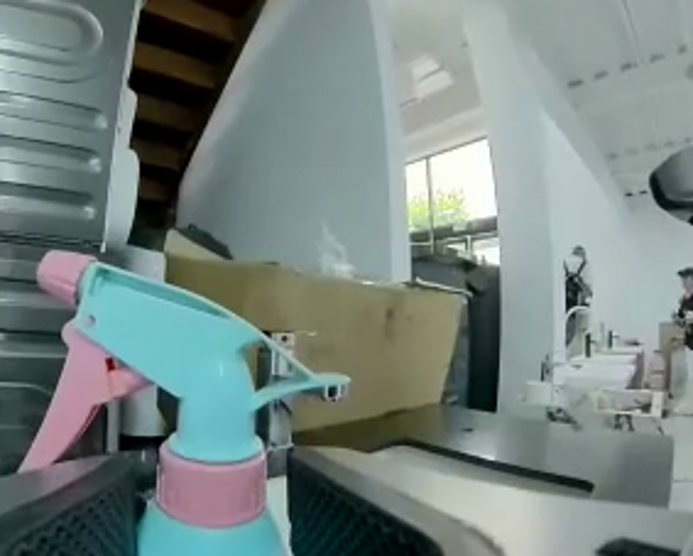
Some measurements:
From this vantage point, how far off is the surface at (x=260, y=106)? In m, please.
Approximately 1.749m.

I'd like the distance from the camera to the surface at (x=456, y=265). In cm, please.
Approximately 162.2cm.

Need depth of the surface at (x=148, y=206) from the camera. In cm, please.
Approximately 218.4cm.

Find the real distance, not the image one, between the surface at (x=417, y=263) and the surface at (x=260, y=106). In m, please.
Approximately 1.104m.

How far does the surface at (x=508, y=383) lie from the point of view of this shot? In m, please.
Approximately 1.716m.

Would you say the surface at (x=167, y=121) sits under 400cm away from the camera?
Yes.

